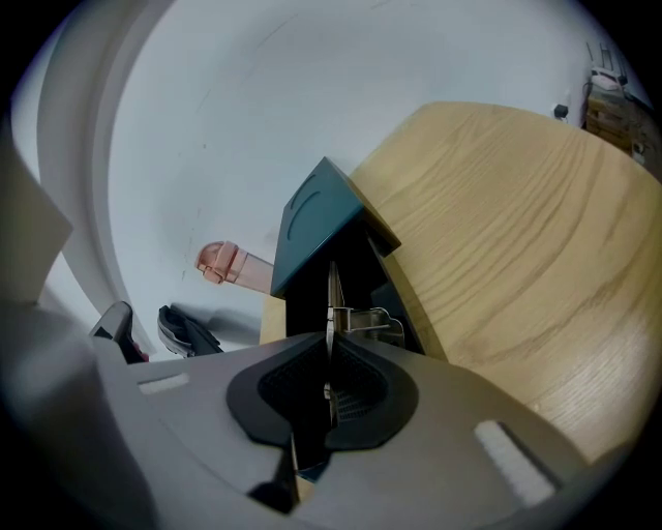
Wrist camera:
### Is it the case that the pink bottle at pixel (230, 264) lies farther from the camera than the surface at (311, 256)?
yes

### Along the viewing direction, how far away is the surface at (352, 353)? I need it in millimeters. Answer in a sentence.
Measured from the camera, the surface at (352, 353) is 80 millimeters away.

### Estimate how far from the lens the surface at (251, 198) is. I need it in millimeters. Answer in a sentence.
The camera is separated from the surface at (251, 198) by 326 millimeters.

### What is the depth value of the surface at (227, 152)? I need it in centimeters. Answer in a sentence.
The surface at (227, 152) sits 24.7 centimeters from the camera.

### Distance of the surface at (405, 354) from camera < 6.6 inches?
yes

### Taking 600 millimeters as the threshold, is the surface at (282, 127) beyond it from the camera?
no

